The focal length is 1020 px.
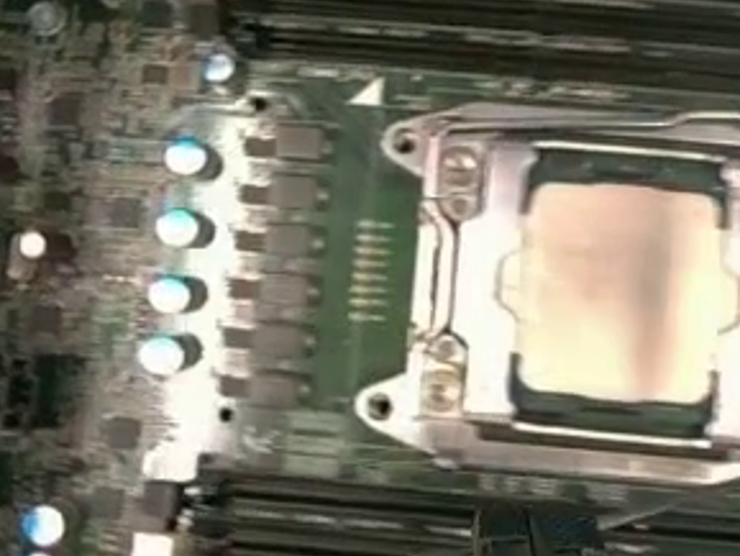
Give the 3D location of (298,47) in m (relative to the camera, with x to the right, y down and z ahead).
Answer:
(-0.016, -0.051, 0.223)

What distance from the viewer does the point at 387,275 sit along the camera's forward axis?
0.22 metres

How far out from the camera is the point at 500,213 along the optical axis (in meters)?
0.21

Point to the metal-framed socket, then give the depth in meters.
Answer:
(441, 278), 0.215 meters

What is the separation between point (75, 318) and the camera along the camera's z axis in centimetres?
22.9

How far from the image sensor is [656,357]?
206mm

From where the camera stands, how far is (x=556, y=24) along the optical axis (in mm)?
216

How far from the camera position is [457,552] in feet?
0.70

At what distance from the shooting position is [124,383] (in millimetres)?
227

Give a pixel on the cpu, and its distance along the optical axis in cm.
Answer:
[620,288], 20.7 cm

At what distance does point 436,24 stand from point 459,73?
0.039 ft

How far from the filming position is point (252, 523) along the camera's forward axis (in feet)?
0.72

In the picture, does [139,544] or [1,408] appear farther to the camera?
[1,408]

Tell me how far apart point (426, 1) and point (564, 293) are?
0.230 feet

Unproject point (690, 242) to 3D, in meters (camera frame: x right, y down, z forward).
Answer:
(0.066, -0.007, 0.206)

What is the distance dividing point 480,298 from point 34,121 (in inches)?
4.20

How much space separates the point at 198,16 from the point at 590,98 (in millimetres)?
85
